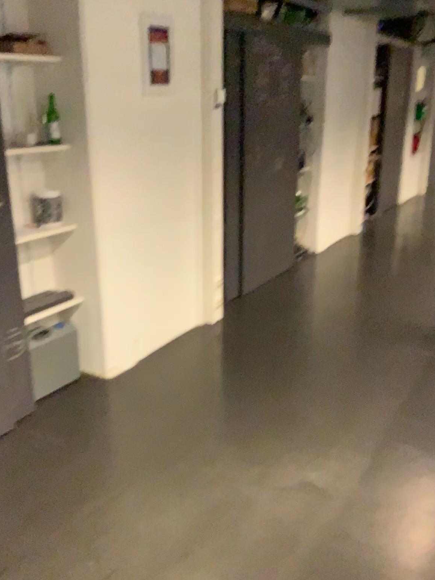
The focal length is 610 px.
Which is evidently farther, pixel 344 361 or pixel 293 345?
pixel 293 345

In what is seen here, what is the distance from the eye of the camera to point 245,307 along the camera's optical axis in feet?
14.9

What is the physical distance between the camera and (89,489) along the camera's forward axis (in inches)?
95.5

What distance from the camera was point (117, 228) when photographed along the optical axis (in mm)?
3252

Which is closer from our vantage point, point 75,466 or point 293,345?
point 75,466

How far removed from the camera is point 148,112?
3.39m

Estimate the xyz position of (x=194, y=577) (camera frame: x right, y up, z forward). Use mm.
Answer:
(-77, -946, 1977)

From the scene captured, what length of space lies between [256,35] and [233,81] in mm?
551

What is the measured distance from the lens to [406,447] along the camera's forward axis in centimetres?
274

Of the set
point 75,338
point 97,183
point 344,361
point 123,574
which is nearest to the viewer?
point 123,574

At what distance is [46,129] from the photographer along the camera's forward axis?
3023 mm

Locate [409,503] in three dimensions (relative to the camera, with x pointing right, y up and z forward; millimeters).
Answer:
(747, -831, 2344)

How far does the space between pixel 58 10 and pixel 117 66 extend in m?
0.37

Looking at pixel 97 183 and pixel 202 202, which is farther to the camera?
pixel 202 202

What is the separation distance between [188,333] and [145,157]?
1257 mm

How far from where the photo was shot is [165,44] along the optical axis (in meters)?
3.40

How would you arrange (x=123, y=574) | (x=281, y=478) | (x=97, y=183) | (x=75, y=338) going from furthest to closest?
(x=75, y=338)
(x=97, y=183)
(x=281, y=478)
(x=123, y=574)

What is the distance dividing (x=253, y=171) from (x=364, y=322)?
1454 millimetres

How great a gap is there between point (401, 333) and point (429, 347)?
10.4 inches

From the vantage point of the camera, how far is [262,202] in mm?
4872

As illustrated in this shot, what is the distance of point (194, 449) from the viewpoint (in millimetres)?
2715

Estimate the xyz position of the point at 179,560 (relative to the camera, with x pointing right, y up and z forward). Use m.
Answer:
(-0.13, -0.92, 2.05)

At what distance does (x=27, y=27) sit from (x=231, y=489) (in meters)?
2.32
